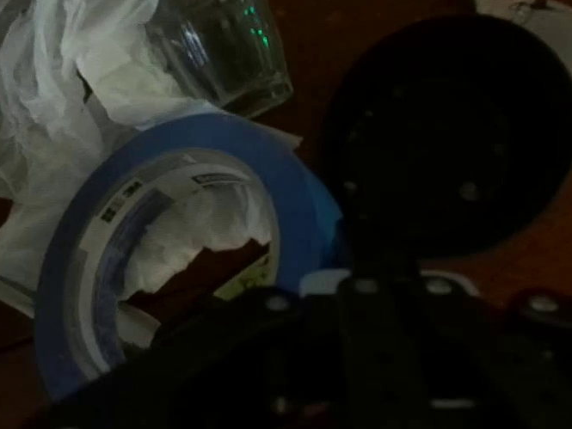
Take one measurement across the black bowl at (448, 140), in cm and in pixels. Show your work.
True span: about 8.2 cm
Edges: (397, 32), (503, 239)
Span in pixels = sqrt((503 - 397)^2 + (239 - 32)^2) = 233 px
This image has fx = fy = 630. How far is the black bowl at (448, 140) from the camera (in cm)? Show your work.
Distance from the camera = focal length * true span / span in pixels = 630 * 8.2 / 233 = 22.2 cm
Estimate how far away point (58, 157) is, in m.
0.226
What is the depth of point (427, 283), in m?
0.129
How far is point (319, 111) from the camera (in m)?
0.256
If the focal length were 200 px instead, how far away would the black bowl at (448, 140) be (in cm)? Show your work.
Distance from the camera = focal length * true span / span in pixels = 200 * 8.2 / 233 = 7.0 cm
